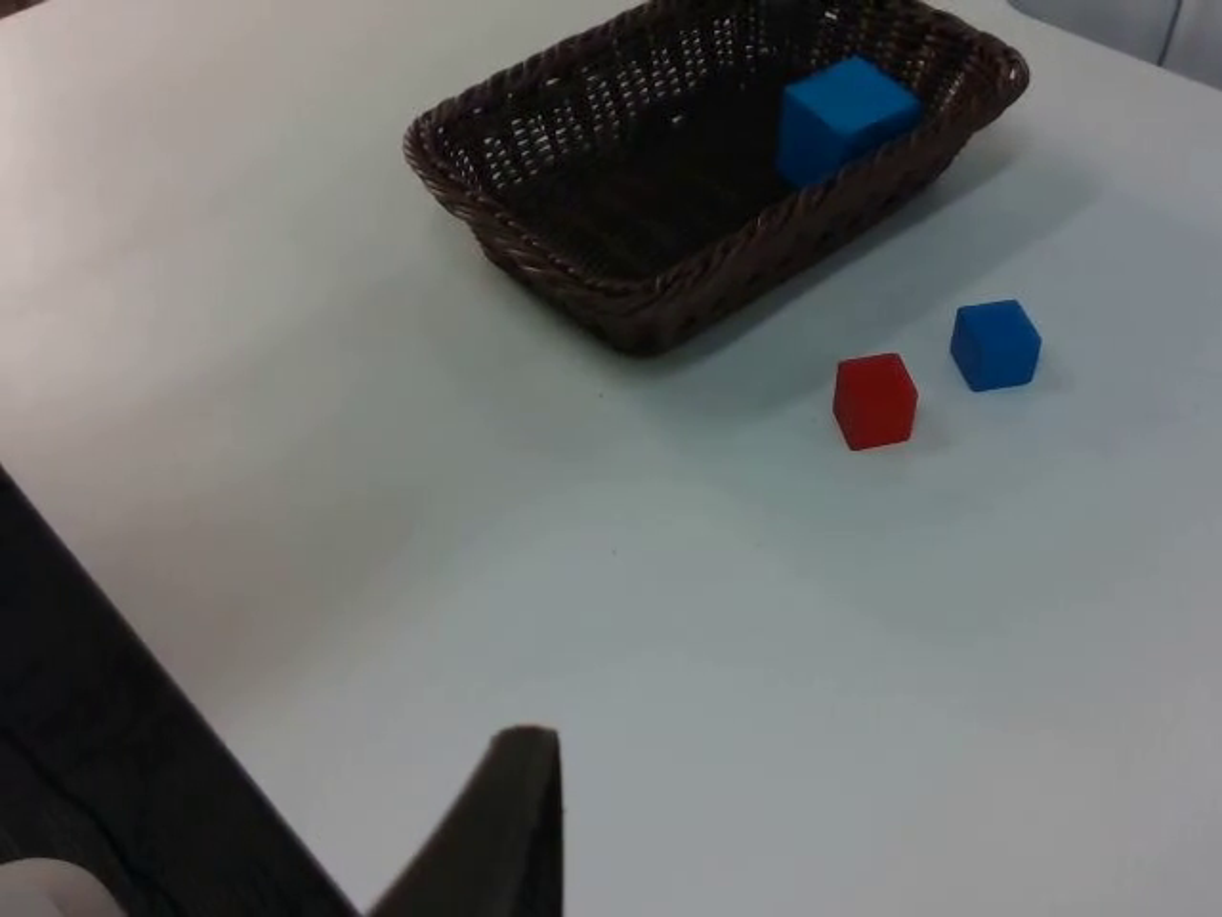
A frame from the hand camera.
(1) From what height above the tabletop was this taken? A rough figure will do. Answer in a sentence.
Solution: It's 39 cm up.
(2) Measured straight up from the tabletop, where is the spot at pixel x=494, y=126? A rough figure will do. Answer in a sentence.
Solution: It's 6 cm up.
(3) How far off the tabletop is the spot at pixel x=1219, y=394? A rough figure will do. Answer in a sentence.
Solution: It's 0 cm up.
